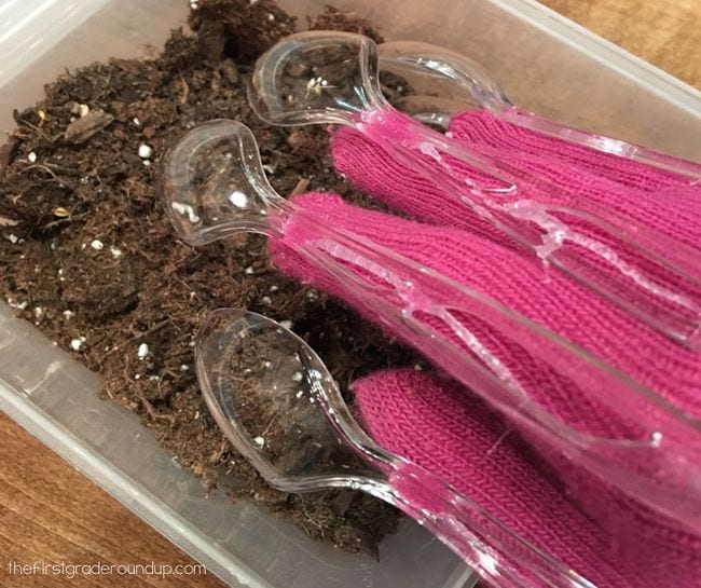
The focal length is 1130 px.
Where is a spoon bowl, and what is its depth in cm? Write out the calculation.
Pixel: (316, 79)
Endpoints: (249, 92), (376, 67)
Size in pixels = √((376 - 249)² + (92 - 67)²) = 129 px
Physical size ≈ 3.5 cm
Distance = focal length · physical size / size in pixels = 1130 · 3.5 / 129 = 30.7 cm
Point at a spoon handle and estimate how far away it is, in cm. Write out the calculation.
Pixel: (478, 533)
Endpoints: (389, 475), (594, 587)
Size in pixels = √((594 - 389)² + (587 - 475)²) = 234 px
Physical size ≈ 5.1 cm
Distance = focal length · physical size / size in pixels = 1130 · 5.1 / 234 = 24.6 cm
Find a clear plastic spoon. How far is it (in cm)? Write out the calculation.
Pixel: (489, 180)
Endpoints: (269, 51), (699, 306)
Size in pixels = √((699 - 269)² + (306 - 51)²) = 500 px
Physical size ≈ 11.5 cm
Distance = focal length · physical size / size in pixels = 1130 · 11.5 / 500 = 26.0 cm
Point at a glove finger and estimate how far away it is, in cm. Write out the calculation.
Pixel: (512, 294)
Endpoints: (292, 216), (700, 400)
Size in pixels = √((700 - 292)² + (400 - 216)²) = 448 px
Physical size ≈ 8.9 cm
Distance = focal length · physical size / size in pixels = 1130 · 8.9 / 448 = 22.4 cm
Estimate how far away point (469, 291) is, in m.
0.230
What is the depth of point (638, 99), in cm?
30.2
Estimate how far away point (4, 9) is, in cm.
29.6
